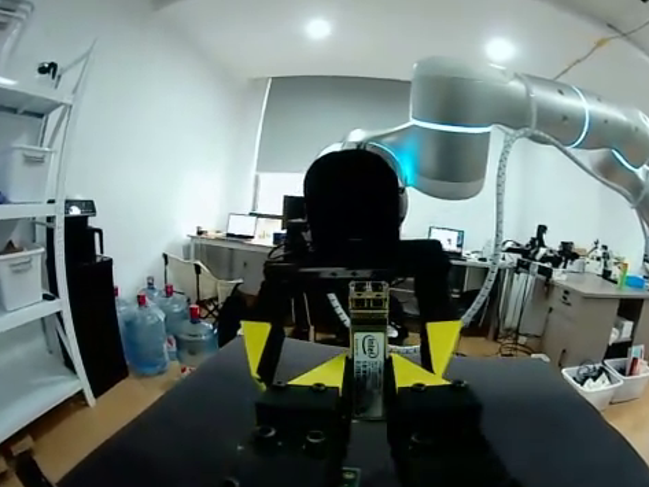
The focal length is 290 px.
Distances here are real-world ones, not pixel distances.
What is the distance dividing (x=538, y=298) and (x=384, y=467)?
2.122 m

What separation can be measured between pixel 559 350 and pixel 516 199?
1689 mm

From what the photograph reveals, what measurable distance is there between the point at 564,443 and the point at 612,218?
11.471ft

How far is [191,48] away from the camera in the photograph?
6.481 ft

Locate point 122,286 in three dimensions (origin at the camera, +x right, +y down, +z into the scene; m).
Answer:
(-1.519, 0.300, 1.752)

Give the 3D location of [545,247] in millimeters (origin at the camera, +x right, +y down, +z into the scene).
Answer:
(1641, 26, 1703)

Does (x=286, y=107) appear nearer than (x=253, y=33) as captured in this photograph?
No

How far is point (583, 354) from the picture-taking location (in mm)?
1198

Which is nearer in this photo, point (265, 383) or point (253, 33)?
point (265, 383)

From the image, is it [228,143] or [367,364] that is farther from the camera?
[228,143]

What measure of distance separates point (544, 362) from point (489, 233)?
242.8 centimetres

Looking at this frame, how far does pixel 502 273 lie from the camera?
218.5 centimetres

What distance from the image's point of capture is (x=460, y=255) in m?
2.373

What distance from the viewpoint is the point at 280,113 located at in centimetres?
301.9

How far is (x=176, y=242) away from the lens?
237.4 centimetres

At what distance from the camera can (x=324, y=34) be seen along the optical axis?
6.579 ft

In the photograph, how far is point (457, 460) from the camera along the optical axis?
0.164 ft

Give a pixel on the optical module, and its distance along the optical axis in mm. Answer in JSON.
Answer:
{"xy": [365, 340], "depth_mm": 104}
